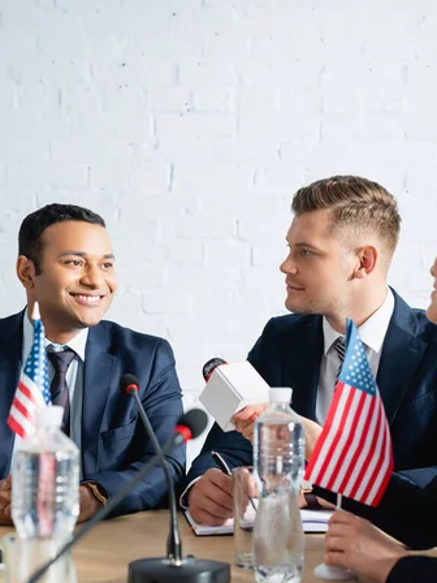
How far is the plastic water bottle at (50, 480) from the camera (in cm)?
118.8
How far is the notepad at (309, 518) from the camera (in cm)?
188.0
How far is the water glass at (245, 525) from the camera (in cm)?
156.9
